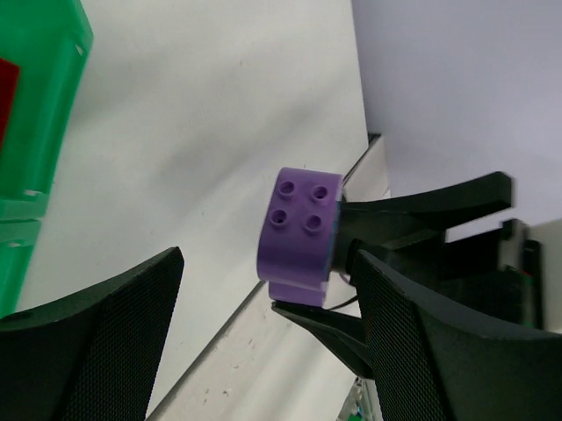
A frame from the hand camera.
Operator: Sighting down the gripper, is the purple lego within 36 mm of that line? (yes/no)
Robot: Yes
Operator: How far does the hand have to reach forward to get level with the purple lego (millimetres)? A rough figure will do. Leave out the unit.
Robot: 19
